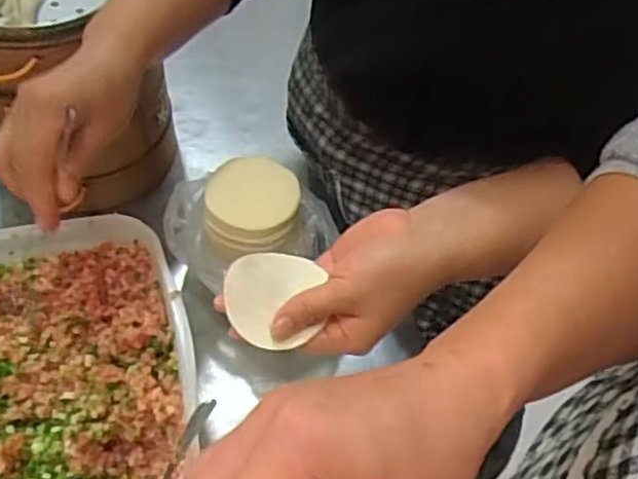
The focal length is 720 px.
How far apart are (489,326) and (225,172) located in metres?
0.33

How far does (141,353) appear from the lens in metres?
0.52

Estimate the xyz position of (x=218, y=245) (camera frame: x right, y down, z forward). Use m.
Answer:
(-0.080, 0.005, 0.567)

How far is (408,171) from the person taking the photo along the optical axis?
0.60 meters

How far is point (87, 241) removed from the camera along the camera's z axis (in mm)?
560

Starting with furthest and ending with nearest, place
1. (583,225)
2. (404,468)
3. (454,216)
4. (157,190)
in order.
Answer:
(157,190)
(454,216)
(583,225)
(404,468)

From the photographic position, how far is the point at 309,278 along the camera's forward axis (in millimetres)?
494

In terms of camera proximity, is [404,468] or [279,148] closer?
[404,468]

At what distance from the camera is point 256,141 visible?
785 millimetres

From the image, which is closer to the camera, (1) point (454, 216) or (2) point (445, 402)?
(2) point (445, 402)

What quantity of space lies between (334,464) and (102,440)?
1.014ft

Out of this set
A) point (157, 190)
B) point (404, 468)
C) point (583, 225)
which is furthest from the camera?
point (157, 190)

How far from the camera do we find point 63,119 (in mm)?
459

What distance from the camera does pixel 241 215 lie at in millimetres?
557

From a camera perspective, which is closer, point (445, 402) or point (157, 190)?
point (445, 402)

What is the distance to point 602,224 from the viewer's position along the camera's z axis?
1.129 ft

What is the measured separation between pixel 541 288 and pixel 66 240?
381mm

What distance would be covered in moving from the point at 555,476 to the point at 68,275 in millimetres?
383

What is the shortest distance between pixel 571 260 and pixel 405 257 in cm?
13.6

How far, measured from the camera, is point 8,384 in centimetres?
53.6

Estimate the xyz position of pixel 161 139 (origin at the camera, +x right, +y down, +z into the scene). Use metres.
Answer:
(-0.150, -0.095, 0.685)

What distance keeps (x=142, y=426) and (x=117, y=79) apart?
24.3cm

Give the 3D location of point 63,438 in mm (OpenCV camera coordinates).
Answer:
(-183, 142, 504)
